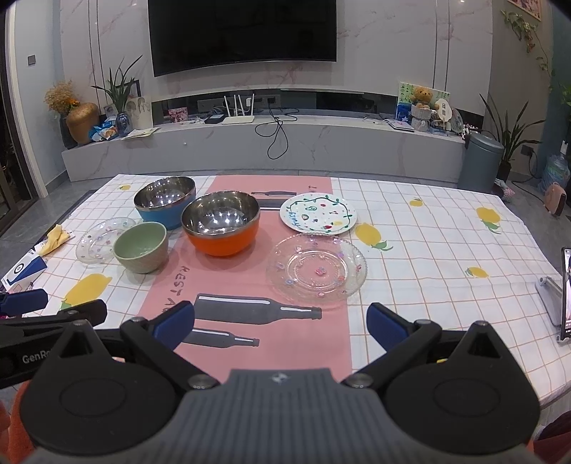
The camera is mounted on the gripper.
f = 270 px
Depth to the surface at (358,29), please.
Approx. 120.8 centimeters.
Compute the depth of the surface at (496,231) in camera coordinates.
Approx. 45.8 centimeters.
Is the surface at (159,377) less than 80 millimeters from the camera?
Yes.
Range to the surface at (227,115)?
Approx. 160.1 centimeters.
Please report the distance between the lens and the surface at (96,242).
Approx. 45.7 centimeters.
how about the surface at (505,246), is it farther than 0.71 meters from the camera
No.
